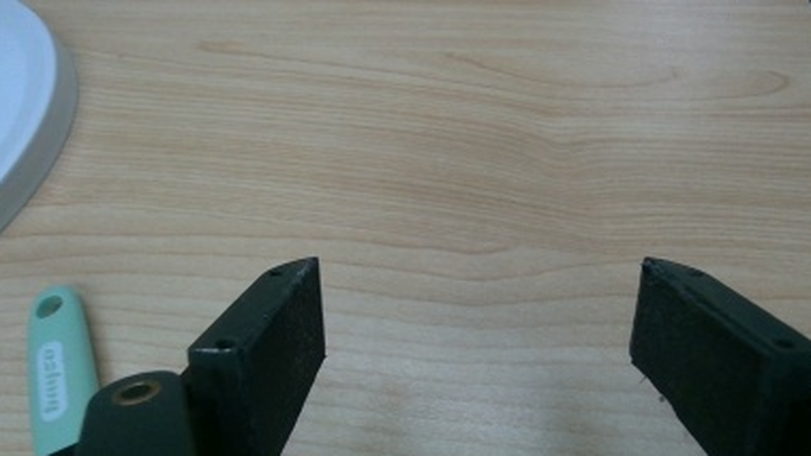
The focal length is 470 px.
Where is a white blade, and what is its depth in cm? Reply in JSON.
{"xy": [63, 371], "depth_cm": 13.2}
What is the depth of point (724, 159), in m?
0.17
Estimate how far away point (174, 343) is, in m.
0.14
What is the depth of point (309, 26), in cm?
21.8
